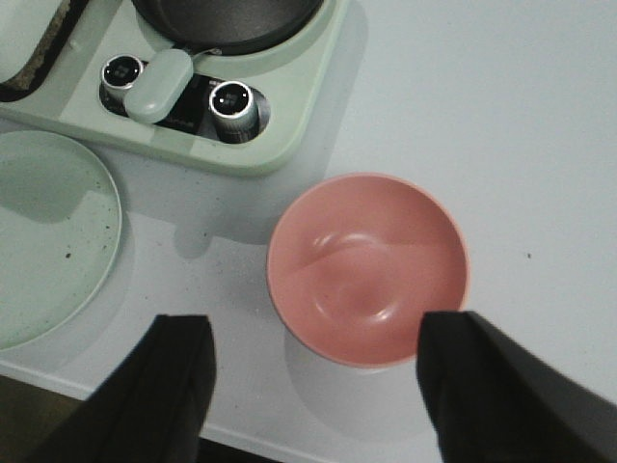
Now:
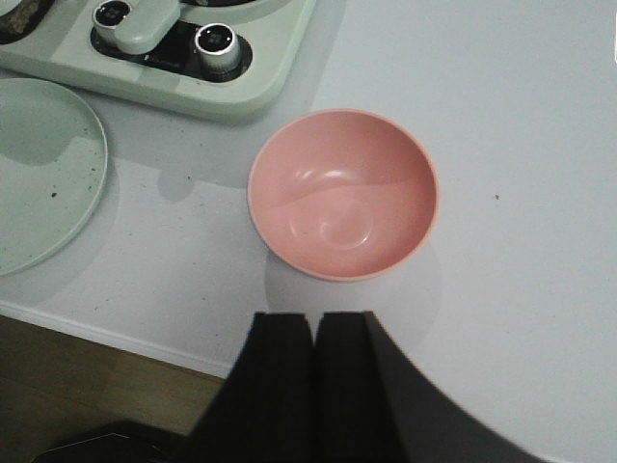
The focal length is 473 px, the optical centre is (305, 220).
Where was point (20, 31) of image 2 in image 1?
[26, 87]
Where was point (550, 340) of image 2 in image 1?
hidden
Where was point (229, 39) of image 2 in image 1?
[245, 100]
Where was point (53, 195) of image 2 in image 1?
[67, 256]
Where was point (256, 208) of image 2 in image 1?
[276, 284]
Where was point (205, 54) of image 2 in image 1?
[220, 117]
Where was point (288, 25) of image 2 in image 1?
[307, 77]
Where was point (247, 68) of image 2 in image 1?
[264, 126]
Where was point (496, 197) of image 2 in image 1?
[528, 255]
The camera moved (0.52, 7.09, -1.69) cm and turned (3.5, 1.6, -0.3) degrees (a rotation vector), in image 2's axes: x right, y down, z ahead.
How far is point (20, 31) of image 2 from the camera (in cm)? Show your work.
In image 1: (26, 87)
Lens distortion: small
With the camera's turn undone = (26, 87) rotated by (-3.5, -1.6, 0.3) degrees = (13, 114)
Disparity in y = 114 - 31 = 83 px
Pixels from centre = 114 - 220 = -106 px
Depth = (focal length * move down - pixels from centre * move ahead) / disparity = (473 * 7.09 - (-106) * (-1.69)) / 83 = (3353.57 - 179.14) / 83 = 3174.43 / 83 = 38.2 cm
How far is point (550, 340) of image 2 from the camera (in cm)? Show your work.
In image 1: hidden, so can't triangulate
Depth ~ 35.2 cm
